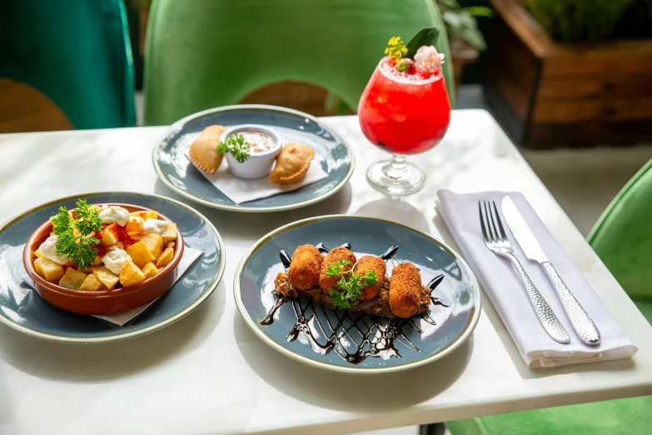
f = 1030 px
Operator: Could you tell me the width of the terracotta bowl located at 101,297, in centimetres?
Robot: 15 cm, roughly.
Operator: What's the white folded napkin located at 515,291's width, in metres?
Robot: Best guess: 0.10 m.
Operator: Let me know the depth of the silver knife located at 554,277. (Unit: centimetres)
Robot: 113 cm or so.
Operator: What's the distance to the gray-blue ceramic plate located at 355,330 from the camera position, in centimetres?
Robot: 105 cm from the camera.
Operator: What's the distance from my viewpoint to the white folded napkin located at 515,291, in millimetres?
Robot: The white folded napkin located at 515,291 sits about 1114 mm away.
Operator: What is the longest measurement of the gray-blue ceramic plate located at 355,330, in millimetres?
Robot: Probably 255 mm.
